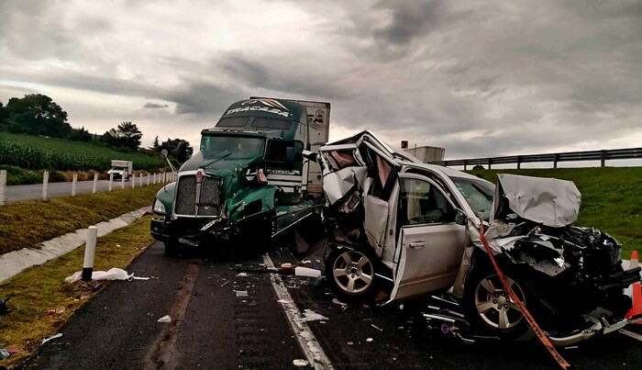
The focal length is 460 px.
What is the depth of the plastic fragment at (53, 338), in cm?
484.0
